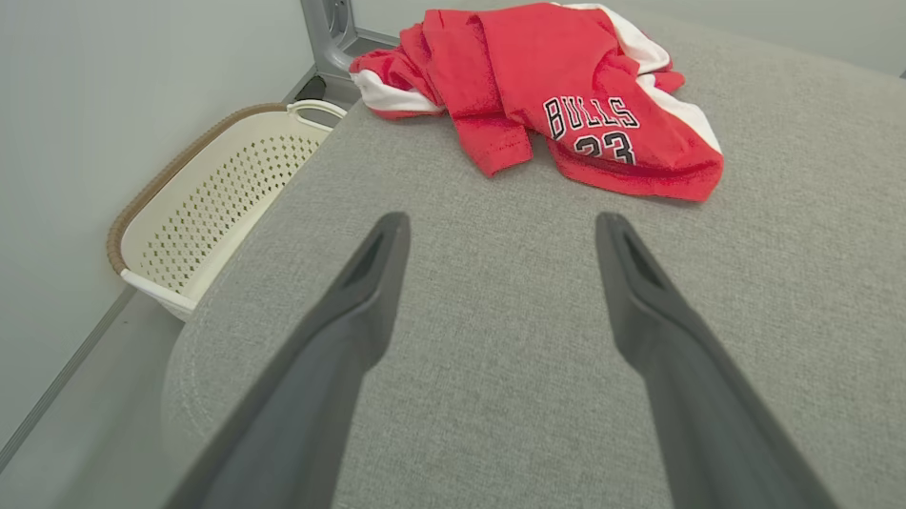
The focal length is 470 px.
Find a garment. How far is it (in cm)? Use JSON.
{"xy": [553, 70], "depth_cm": 30.4}
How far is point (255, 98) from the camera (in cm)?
70.4
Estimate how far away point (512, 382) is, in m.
0.224
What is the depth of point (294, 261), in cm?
26.5
